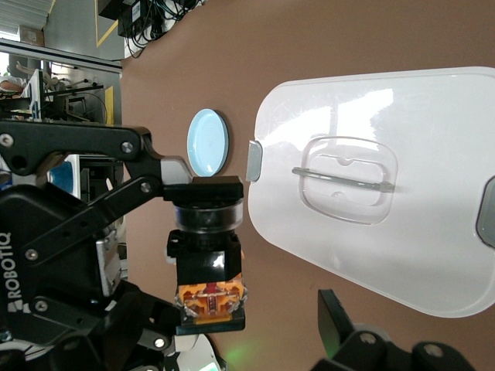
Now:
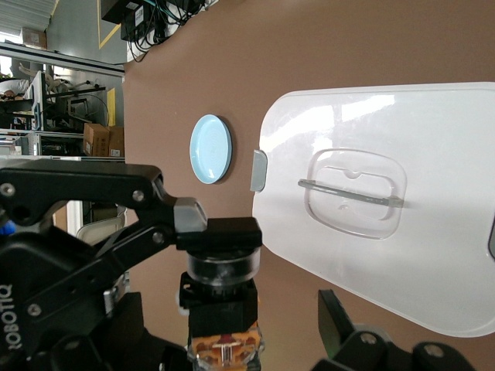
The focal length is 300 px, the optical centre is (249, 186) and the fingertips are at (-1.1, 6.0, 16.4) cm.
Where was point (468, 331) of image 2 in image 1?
[456, 311]
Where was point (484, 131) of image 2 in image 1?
[473, 115]
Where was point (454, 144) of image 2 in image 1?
[444, 128]
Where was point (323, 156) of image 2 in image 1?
[317, 144]
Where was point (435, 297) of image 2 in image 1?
[423, 278]
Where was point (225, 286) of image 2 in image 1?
[209, 235]
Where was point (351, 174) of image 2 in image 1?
[344, 161]
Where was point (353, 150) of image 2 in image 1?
[346, 137]
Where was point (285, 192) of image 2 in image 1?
[280, 180]
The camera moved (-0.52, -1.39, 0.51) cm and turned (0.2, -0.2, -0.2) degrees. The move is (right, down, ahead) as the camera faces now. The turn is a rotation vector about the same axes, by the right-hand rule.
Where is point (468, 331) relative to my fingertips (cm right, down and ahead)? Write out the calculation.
Match in image 1: (456, 311)
Lens distortion: small
With the camera's turn undone = (456, 311) rotated by (-0.2, 0.2, 0.2) degrees = (457, 313)
Parallax in y = 313 − 331 = -18 px
Pixels from centre = 313 − 186 = 127 px
Depth = (focal length × move down − pixels from centre × move ahead) ÷ parallax = (300 × (-1.39) − 127 × 0.51) ÷ (-18) = (-417 − 64.77) ÷ (-18) = -481.77 ÷ (-18) = 26.8 cm
Right of the camera ≈ 19.8 cm
Down from the camera ≈ 13.1 cm
Offset = (right, down, depth) − fingertips = (19.8, 13.1, 26.8) − (-1.1, 6.0, 16.4) = (20.9, 7.1, 10.4) cm
Is that point where the fingertips would close? no
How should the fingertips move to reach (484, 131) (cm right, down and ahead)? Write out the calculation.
Match in image 1: (473, 115)
Lens distortion: small, but the point shifts too little to triangulate reliably
Depth by eye ≈ 24.9 cm
Right of the camera ≈ 19.8 cm
Down from the camera ≈ -4.6 cm
Offset = (right, down, depth) − fingertips = (19.8, -4.6, 24.9) − (-1.1, 6.0, 16.4) = (20.9, -10.6, 8.5) cm
Is that point where the fingertips would close? no
